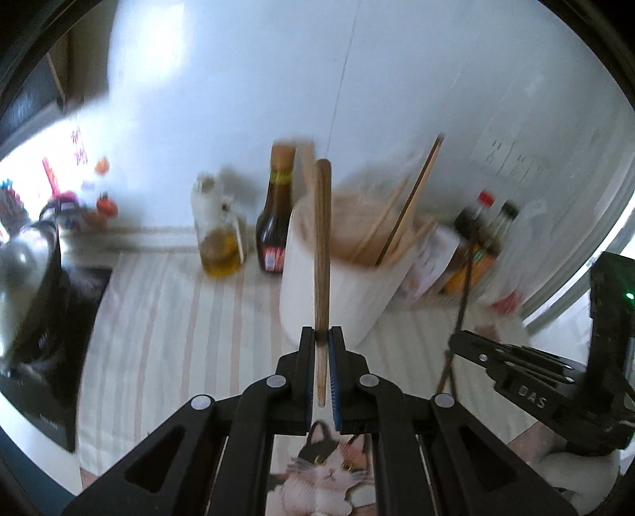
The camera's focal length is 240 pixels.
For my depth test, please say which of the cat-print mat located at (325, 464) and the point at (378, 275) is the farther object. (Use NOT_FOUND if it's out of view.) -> the cat-print mat located at (325, 464)
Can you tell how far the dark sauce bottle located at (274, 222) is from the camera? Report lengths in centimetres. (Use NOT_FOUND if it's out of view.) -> 35.6 cm
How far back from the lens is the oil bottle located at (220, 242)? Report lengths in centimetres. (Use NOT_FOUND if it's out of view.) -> 36.8 cm
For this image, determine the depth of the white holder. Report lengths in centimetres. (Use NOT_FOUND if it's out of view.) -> 23.5 cm
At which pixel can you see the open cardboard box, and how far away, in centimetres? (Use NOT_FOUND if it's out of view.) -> NOT_FOUND
